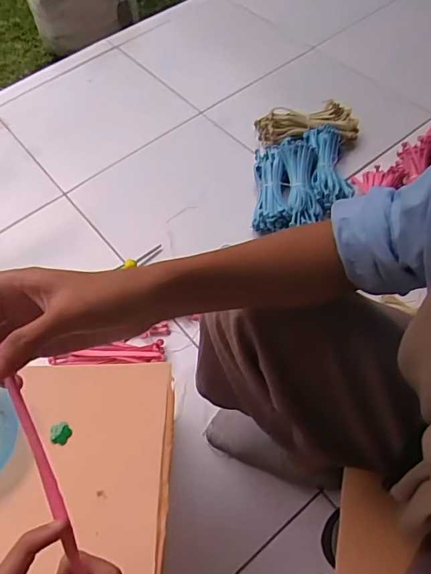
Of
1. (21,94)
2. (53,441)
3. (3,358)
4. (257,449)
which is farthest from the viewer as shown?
(21,94)

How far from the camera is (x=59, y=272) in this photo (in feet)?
0.91

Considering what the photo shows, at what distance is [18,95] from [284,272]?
3.520 ft

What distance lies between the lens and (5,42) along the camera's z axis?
1699 millimetres

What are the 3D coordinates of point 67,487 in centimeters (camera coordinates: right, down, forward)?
(-15.2, 20.6, 46.1)

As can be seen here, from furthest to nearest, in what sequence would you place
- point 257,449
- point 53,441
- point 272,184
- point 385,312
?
point 272,184 > point 257,449 > point 53,441 > point 385,312

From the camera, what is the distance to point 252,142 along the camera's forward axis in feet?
3.78

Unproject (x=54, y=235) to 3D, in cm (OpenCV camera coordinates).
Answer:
(-35.8, -11.4, 99.8)

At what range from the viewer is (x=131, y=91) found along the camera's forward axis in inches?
46.72

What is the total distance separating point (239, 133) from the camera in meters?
1.13

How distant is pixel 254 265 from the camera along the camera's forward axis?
13.43 inches

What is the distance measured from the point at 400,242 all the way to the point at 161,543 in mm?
352

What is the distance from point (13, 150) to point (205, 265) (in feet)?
3.02

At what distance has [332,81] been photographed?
1.26m

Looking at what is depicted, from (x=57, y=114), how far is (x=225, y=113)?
423 mm

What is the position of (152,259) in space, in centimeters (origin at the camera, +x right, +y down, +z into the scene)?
(-12.6, -5.4, 89.5)

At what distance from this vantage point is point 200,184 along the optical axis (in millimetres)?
1158

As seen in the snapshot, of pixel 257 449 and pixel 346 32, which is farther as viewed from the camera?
pixel 346 32

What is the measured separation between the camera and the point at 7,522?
1.487 ft

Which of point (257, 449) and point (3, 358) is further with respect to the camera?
point (257, 449)

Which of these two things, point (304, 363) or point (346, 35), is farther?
point (346, 35)

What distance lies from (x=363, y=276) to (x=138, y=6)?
1.78 meters

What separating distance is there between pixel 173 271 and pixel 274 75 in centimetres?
99.8
